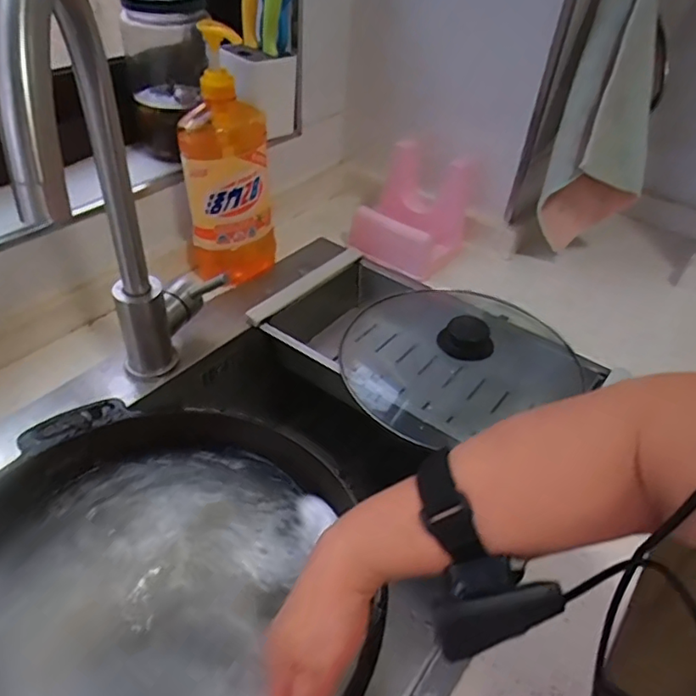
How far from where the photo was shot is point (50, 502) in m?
0.49

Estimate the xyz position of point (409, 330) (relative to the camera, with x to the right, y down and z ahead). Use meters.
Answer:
(0.079, -0.022, 0.729)

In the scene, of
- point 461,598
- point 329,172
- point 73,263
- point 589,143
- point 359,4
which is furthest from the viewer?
point 329,172

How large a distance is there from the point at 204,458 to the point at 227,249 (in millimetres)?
266

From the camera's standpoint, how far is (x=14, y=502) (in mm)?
467

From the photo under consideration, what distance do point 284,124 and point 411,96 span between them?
20.1cm

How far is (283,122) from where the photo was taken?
0.76 m

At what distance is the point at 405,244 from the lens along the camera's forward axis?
745 mm

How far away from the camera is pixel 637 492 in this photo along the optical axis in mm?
297

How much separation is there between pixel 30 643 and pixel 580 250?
0.79 metres

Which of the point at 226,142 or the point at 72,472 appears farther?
the point at 226,142

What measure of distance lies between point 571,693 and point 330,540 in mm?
205

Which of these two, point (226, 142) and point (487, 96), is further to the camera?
point (487, 96)

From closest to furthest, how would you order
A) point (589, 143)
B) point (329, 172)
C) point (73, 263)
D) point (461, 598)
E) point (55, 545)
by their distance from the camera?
point (461, 598) < point (55, 545) < point (73, 263) < point (589, 143) < point (329, 172)

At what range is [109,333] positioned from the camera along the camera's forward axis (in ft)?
2.05

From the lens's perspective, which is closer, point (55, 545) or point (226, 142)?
point (55, 545)

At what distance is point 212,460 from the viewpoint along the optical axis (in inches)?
21.15

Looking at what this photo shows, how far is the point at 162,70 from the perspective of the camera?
0.62 meters

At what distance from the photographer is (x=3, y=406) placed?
542 mm

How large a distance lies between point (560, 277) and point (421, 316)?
0.740ft

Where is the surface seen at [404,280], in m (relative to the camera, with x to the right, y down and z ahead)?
(0.075, -0.090, 0.755)

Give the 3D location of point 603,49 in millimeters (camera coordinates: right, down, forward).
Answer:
(280, -328, 626)

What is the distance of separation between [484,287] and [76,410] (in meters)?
0.49
